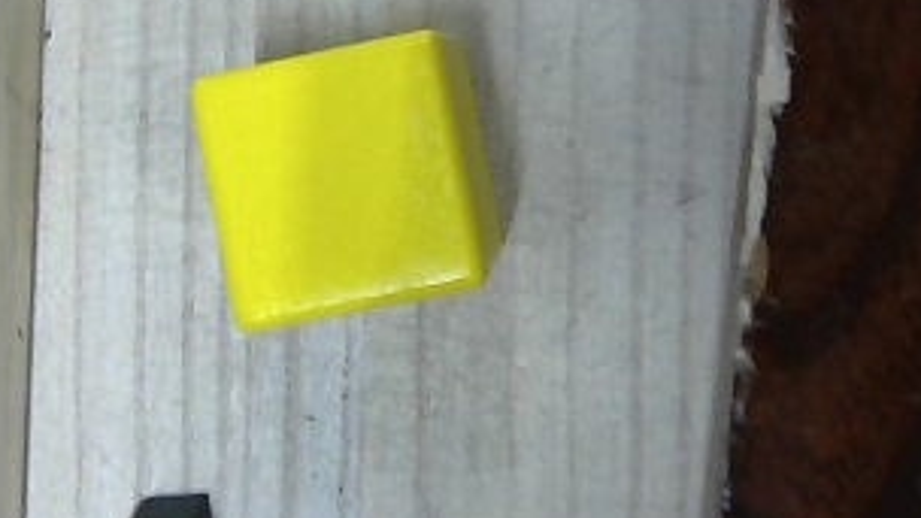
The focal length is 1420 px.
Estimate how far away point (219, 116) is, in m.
0.27
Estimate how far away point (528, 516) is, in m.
0.32
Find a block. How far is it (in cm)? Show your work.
Pixel: (349, 183)
Endpoints: (323, 53), (373, 306)
Apparent span = √((373 − 323)² + (306 − 53)²) = 258 px
True span ≈ 4.9 cm
Distance = focal length × true span ÷ apparent span = 1420 × 4.9 ÷ 258 = 27.0 cm
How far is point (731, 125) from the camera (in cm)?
31.2
